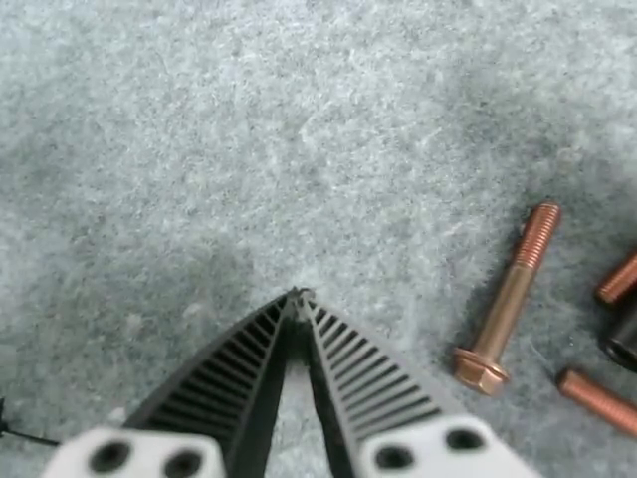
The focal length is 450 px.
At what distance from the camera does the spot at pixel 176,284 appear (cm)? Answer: 17.3 cm
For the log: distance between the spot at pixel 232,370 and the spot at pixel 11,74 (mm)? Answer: 190 mm
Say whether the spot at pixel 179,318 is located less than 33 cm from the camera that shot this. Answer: yes
